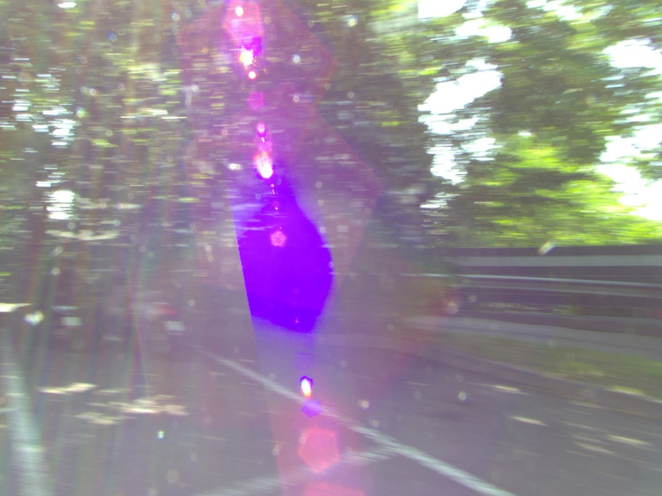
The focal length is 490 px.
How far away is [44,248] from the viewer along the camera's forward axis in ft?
30.2

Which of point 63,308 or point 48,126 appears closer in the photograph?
point 63,308

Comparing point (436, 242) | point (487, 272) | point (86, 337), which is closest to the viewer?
point (436, 242)

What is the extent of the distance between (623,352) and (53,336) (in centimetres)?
843

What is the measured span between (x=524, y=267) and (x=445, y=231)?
4760mm

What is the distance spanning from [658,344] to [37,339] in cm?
998

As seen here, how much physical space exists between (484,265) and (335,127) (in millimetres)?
6944

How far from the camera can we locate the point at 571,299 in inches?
425

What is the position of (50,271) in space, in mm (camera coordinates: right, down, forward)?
(-5118, 410, 8435)

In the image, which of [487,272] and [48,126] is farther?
[487,272]

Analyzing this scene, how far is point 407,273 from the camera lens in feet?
25.6

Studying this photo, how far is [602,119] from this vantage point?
11795mm

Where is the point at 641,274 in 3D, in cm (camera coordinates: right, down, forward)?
(604, 49, 1029)

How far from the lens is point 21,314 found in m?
8.76

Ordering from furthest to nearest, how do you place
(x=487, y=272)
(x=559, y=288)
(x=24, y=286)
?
(x=487, y=272) > (x=559, y=288) > (x=24, y=286)

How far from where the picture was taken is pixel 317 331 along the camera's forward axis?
25.1 feet

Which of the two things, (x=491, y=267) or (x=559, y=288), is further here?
(x=491, y=267)

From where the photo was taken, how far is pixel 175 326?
6.14m

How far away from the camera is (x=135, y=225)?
7.74m

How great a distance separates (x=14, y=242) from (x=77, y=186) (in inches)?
95.0

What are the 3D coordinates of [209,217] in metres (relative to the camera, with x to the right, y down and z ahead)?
(-1.95, -0.47, 7.68)

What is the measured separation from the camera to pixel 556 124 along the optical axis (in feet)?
23.2

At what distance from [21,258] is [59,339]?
222 cm
